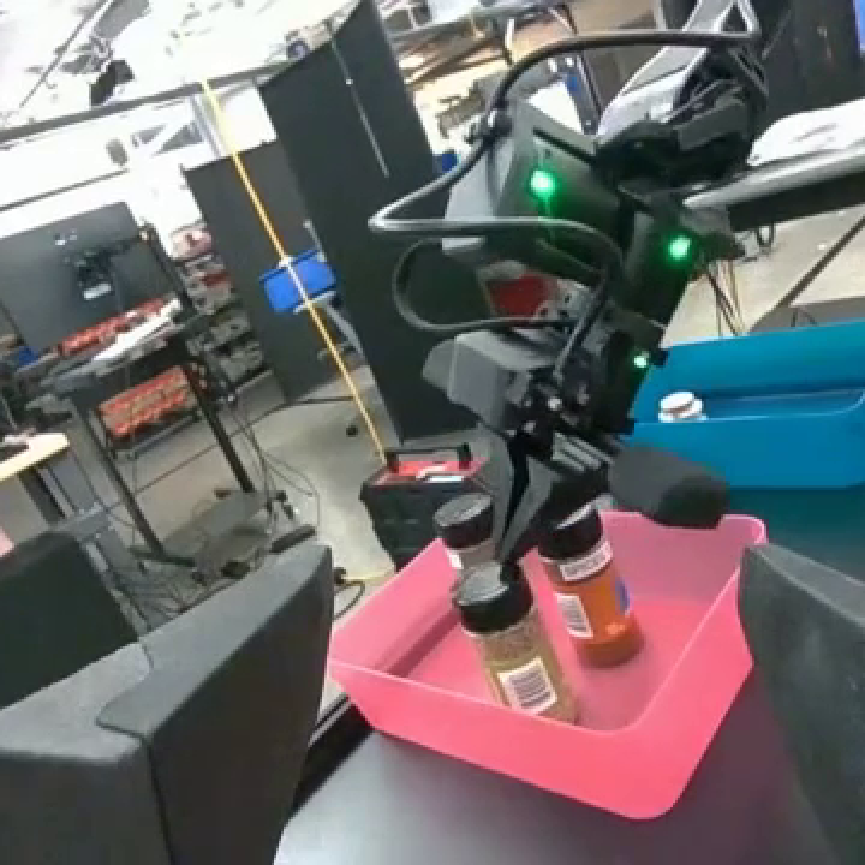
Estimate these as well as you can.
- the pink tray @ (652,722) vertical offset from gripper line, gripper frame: 194 millimeters down
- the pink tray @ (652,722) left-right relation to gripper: Right
